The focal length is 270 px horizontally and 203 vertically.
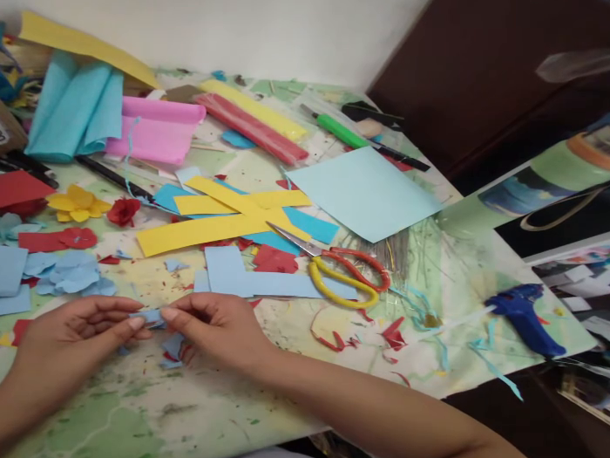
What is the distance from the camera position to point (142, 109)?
40.8 centimetres

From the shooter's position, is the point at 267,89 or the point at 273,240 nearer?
the point at 273,240

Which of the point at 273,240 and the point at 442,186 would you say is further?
the point at 442,186

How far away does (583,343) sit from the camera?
18.63 inches

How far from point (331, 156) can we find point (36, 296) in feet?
1.789

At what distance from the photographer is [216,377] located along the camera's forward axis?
0.771 feet

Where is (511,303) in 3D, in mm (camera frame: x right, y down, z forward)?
(273, 140, 433)

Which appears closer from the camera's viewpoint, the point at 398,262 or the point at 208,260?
the point at 208,260

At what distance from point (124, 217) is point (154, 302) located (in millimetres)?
141

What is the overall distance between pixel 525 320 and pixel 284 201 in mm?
390

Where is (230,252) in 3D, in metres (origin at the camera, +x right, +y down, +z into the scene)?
(-0.097, 0.039, 0.339)

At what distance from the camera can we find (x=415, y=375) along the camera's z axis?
32.2 centimetres

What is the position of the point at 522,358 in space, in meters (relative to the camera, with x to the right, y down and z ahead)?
(0.278, 0.230, 0.406)

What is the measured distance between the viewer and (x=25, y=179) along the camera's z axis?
0.281m

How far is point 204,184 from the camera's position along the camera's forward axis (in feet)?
1.307

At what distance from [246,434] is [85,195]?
14.88 inches

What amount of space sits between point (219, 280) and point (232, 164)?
0.900ft

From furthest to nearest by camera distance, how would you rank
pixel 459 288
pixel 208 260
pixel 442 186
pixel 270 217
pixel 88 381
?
pixel 442 186, pixel 459 288, pixel 270 217, pixel 208 260, pixel 88 381

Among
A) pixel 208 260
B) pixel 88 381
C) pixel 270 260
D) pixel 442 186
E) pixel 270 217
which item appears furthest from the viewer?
pixel 442 186

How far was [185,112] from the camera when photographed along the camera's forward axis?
41.9 cm

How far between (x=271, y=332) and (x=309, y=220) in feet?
0.725

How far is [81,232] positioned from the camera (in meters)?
0.279

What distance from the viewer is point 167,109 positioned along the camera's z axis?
41.6 centimetres
